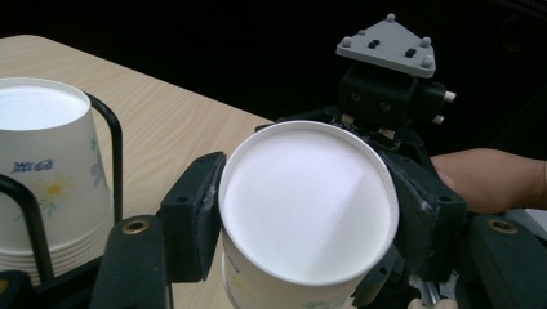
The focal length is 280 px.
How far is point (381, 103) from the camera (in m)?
0.173
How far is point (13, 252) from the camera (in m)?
0.156
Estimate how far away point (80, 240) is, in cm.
17.4
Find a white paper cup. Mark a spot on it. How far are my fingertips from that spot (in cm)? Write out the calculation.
Where the fingertips would meet: pixel (297, 173), depth ≈ 11.4 cm
White paper cup: pixel (308, 204), depth ≈ 8.1 cm
Forward = object depth - fingertip depth = 8.1 - 11.4 = -3.3 cm
Right of the fingertips ≈ 0.1 cm
Down from the fingertips ≈ 0.7 cm
Distance = sqrt(forward^2 + right^2 + down^2) = sqrt((-3.3)^2 + 0.1^2 + 0.7^2) = 3.4 cm
